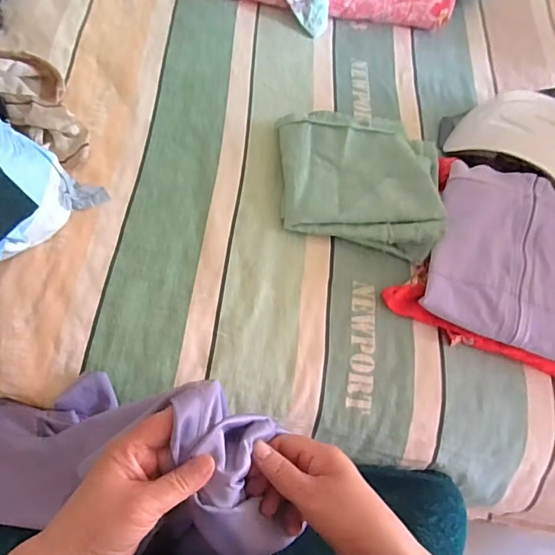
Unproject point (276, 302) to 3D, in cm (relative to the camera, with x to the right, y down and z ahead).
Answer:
(-0.6, 4.3, 72.1)

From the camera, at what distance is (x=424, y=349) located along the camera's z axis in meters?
0.731

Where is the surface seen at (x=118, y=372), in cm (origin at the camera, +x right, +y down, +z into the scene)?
(-22.4, 13.3, 61.8)

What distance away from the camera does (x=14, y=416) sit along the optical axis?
566 mm

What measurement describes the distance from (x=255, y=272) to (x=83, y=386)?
1.012 feet

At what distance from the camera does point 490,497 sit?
2.298ft

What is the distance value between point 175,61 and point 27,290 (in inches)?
21.01

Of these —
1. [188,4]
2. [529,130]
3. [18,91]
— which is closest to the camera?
[18,91]

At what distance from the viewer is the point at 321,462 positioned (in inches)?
14.21

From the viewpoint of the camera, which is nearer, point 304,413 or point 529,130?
point 304,413

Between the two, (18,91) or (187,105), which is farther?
(187,105)

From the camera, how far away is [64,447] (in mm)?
550

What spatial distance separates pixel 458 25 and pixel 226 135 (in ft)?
2.027

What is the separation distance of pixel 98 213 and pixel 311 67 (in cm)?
53.3

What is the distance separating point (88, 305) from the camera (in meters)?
0.649

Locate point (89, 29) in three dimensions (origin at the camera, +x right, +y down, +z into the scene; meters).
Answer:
(-0.366, -0.465, 0.930)

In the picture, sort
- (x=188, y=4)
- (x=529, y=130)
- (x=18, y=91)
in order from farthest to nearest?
(x=188, y=4) > (x=529, y=130) > (x=18, y=91)

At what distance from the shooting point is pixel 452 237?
788 mm

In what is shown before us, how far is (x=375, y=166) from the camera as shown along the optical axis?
32.67 inches

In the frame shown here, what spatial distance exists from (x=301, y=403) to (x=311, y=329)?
4.48 inches

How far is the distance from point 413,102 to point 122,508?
94.1cm

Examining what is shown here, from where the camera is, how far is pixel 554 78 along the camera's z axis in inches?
42.24

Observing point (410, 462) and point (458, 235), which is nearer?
point (410, 462)
